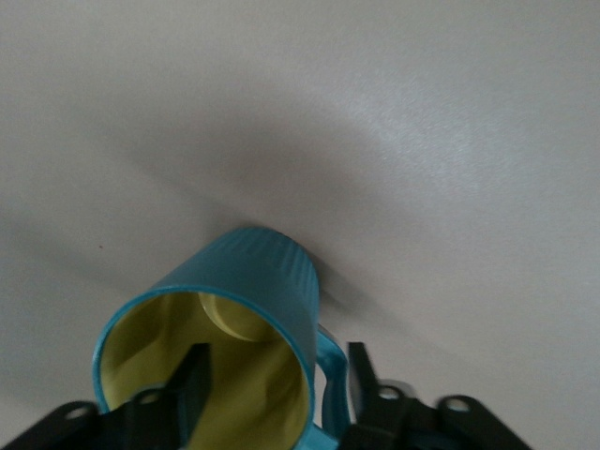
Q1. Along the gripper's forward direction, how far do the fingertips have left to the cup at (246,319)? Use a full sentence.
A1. The axial distance from the jaws to the cup at (246,319) is 2 in.

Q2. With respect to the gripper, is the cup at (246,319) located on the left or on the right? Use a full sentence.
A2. In the photo, the cup at (246,319) is found to the left of the gripper.

